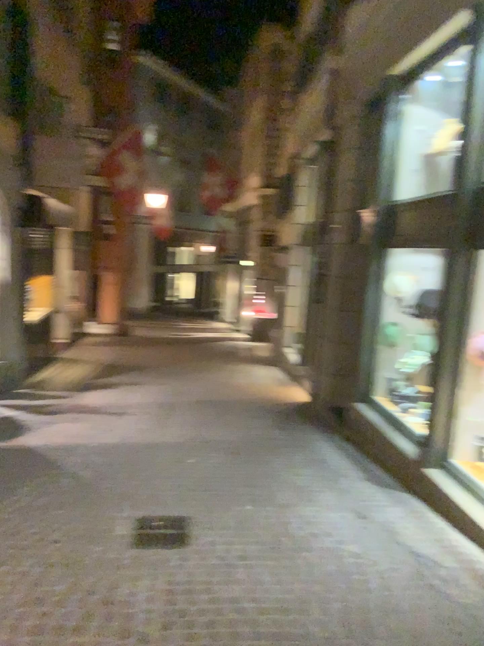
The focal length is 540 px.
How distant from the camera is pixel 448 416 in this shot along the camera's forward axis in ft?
15.2

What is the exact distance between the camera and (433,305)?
183 inches

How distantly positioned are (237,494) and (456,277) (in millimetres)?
2539

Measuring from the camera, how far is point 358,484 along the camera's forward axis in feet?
15.7

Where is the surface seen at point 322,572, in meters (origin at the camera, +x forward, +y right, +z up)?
(3.24, 0.49, -1.55)

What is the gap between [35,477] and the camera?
4512 mm

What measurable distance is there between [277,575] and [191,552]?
23.0 inches

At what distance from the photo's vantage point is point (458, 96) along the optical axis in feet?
14.4

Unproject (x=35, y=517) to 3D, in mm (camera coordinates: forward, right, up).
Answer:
(3785, -1455, -1423)

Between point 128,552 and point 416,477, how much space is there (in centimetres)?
251

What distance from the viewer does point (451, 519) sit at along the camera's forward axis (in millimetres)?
3990

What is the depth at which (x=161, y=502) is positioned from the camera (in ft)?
13.8

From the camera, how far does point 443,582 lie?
3184mm

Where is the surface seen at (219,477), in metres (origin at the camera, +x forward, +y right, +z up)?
(4.80, -0.19, -1.44)

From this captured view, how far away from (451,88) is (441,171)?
28.6 inches

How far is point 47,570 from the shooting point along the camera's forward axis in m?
3.10
